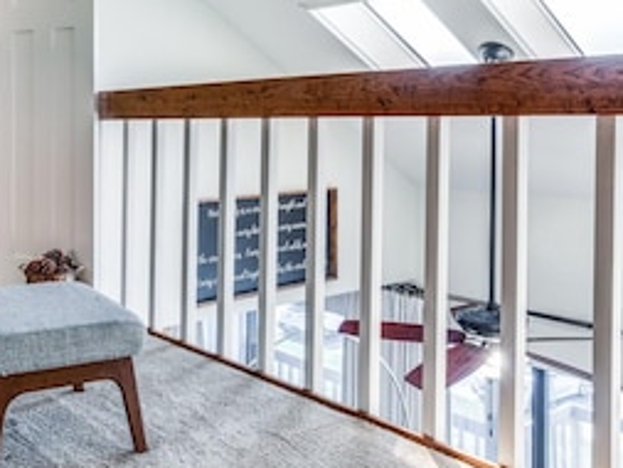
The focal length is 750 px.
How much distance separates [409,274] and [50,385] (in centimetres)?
416

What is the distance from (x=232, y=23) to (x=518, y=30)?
5.11 ft

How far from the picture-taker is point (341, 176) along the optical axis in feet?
16.7

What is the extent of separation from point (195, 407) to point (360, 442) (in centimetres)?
47

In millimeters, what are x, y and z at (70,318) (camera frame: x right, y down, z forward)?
(-569, 196, 1743)

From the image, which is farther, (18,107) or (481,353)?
(18,107)

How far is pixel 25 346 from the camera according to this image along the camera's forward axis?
1.63 meters

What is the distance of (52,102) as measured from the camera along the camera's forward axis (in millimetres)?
2988

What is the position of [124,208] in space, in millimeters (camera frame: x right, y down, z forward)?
(-740, -104, 2885)

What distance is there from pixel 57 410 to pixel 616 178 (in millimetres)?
1512

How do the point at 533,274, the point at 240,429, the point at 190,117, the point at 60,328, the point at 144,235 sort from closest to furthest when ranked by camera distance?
the point at 60,328, the point at 240,429, the point at 190,117, the point at 144,235, the point at 533,274

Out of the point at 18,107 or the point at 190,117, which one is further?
the point at 18,107

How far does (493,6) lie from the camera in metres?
3.31

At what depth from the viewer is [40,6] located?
2982 mm

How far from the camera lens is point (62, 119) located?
296 centimetres

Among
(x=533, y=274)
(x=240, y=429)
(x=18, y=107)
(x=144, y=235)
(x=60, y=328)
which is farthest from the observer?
(x=533, y=274)

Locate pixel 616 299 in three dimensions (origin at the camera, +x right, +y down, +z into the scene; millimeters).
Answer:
(600, 119, 1614)

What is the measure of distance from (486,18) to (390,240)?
2405 mm

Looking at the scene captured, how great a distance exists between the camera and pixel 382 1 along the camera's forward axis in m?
3.67

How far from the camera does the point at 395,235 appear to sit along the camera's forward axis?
5549mm

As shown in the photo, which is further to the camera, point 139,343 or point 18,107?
point 18,107

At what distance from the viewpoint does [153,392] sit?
222 centimetres

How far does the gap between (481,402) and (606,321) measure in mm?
3506
